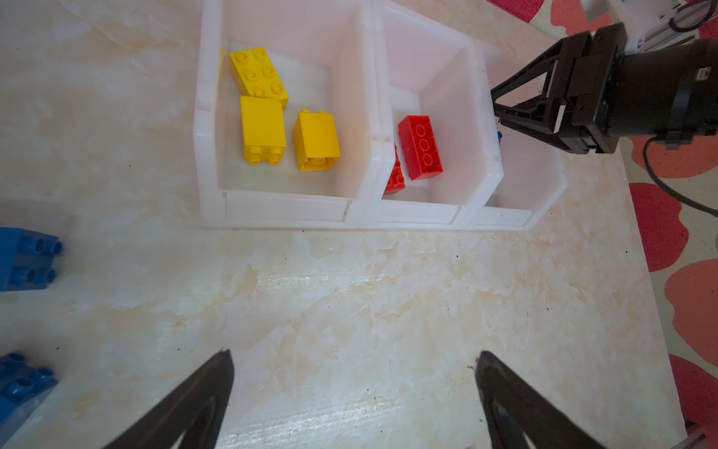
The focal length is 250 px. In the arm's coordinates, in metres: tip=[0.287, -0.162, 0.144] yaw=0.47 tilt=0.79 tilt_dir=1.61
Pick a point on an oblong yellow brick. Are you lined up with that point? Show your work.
Oblong yellow brick: at (258, 72)
Where the gripper would land, going straight down: (290, 320)
Gap right in the image: about -0.042 m
Gap up in the image: about 0.196 m
Image right, in the arm's axes = (cos(yaw), sin(yaw)) = (cos(0.47), sin(0.47)) = (0.892, 0.453)
Image up, in the arm's axes = (-sin(yaw), cos(yaw)) = (-0.453, 0.892)
Move = gap right * image right + gap up * image up = -0.042 * (0.892, 0.453) + 0.196 * (-0.453, 0.892) = (-0.126, 0.156) m
Target = tip + move = (0.287, -0.162) + (-0.126, 0.156) = (0.161, -0.006) m
Distance to move = sqrt((-0.126)^2 + 0.156^2) = 0.201 m
Lined up (within 0.02 m)? 0.201 >= 0.02, so no
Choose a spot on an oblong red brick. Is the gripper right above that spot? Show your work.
Oblong red brick: at (420, 148)
Where the gripper would land, going straight down: (290, 320)
Gap right in the image: about 0.128 m
Gap up in the image: about 0.163 m
Image right, in the arm's axes = (cos(yaw), sin(yaw)) = (cos(0.47), sin(0.47)) = (0.892, 0.453)
Image up, in the arm's axes = (-sin(yaw), cos(yaw)) = (-0.453, 0.892)
Move = gap right * image right + gap up * image up = 0.128 * (0.892, 0.453) + 0.163 * (-0.453, 0.892) = (0.040, 0.203) m
Target = tip + move = (0.287, -0.162) + (0.040, 0.203) = (0.327, 0.041) m
Distance to move = sqrt(0.040^2 + 0.203^2) = 0.207 m
Lined up (within 0.02 m)? 0.207 >= 0.02, so no
